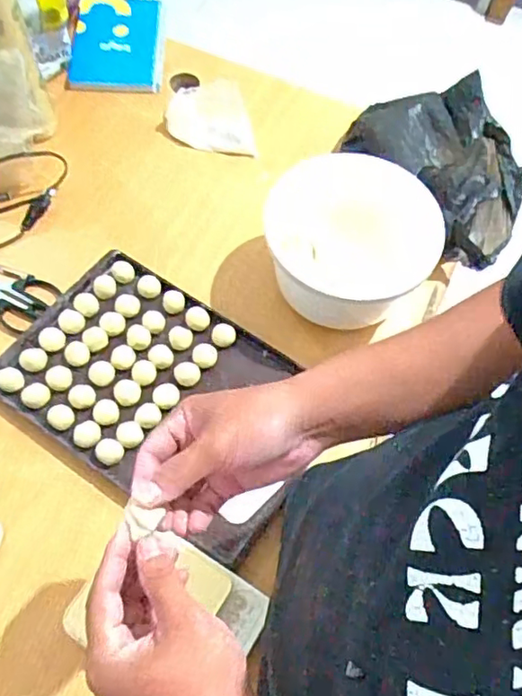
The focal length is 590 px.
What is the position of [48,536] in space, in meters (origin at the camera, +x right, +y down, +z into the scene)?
(-0.229, 0.204, 0.639)

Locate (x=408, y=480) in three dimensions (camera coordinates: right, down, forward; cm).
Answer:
(7.2, 6.5, 28.6)

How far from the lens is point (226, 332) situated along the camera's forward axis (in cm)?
74.5

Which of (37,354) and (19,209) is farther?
(19,209)

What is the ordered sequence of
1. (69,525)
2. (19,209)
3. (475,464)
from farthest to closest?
(19,209) > (69,525) > (475,464)

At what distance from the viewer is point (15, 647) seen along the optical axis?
59.2cm

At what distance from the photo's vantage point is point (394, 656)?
244mm

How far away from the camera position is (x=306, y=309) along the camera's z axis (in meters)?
0.733

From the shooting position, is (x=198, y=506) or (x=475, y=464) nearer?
(x=475, y=464)

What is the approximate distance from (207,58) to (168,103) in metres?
0.117

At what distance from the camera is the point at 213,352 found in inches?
29.15

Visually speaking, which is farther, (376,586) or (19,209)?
(19,209)

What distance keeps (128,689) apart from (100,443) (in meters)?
0.378

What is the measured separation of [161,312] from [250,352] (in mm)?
123

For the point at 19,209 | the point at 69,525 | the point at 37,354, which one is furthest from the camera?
the point at 19,209

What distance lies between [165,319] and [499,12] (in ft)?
7.411

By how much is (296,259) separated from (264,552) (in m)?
0.351

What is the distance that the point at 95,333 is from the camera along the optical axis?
74.1 centimetres

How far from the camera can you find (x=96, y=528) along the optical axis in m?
0.641

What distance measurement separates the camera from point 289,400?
40.3 centimetres

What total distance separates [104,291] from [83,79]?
411 mm

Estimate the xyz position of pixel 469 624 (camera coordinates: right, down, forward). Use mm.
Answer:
(81, 107, 224)

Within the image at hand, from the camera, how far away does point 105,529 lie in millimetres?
642
